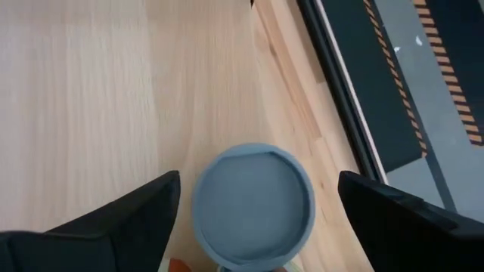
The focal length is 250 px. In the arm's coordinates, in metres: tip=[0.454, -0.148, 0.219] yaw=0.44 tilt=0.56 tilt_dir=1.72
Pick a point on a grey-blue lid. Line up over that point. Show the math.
Grey-blue lid: at (252, 201)
Going straight down, the gripper lands at: (253, 179)
Error right in the picture ≈ 0.000 m
Error up in the picture ≈ -0.011 m
Picture right, in the arm's axes = (cos(yaw), sin(yaw)) = (cos(0.44), sin(0.44)) = (0.905, 0.426)
Picture up, in the arm's axes = (-sin(yaw), cos(yaw)) = (-0.426, 0.905)
Move = error right × picture right + error up × picture up = 0.000 × (0.905, 0.426) + (-0.011) × (-0.426, 0.905) = (0.005, -0.010) m
Target = tip + move = (0.454, -0.148) + (0.005, -0.010) = (0.459, -0.158) m
Length of the move = √(0.005² + (-0.010)²) = 0.011 m
Lined up before the move (within 0.02 m)? 0.011 < 0.02, so yes
